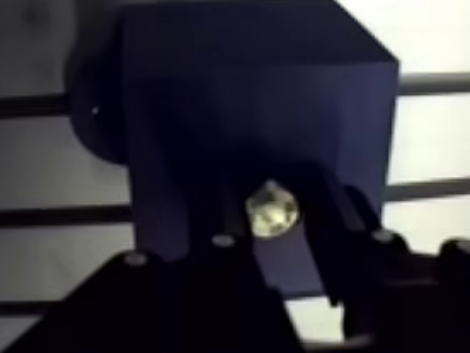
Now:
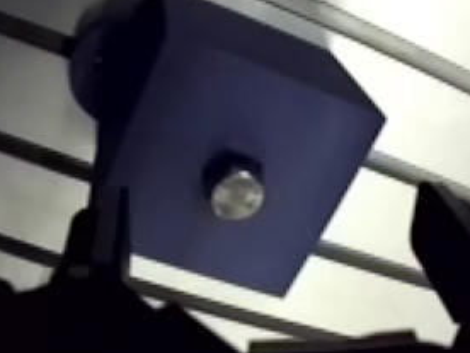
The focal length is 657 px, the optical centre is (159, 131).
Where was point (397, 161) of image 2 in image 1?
[437, 74]
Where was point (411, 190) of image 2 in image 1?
[460, 97]
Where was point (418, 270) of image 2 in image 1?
out of view
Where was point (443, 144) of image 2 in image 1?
out of view
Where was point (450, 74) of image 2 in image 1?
out of view
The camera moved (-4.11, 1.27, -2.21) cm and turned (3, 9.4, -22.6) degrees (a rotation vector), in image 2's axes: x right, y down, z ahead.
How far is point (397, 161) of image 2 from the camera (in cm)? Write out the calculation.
Match in image 1: (437, 74)
Lens distortion: too large to triangulate
Depth ≈ 28.7 cm
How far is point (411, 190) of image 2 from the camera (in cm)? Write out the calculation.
Match in image 1: (460, 97)
Lens distortion: too large to triangulate
Depth ≈ 28.8 cm
